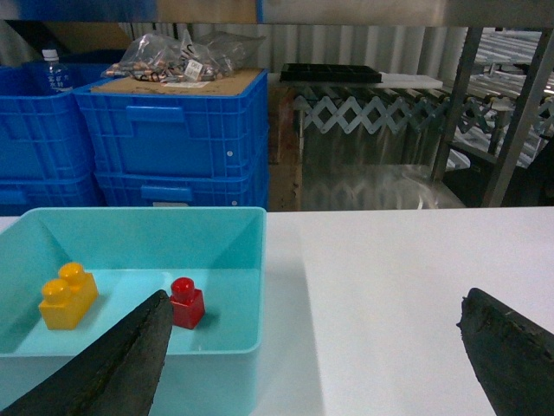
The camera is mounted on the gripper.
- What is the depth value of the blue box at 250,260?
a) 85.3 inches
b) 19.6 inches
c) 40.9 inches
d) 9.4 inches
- b) 19.6 inches
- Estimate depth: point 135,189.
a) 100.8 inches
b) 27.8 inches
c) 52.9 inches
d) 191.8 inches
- b) 27.8 inches
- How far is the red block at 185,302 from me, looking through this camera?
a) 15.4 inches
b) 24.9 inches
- a) 15.4 inches
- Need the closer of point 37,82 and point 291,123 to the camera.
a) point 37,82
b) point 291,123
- a) point 37,82
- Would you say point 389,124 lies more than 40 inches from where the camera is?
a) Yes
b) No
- a) Yes
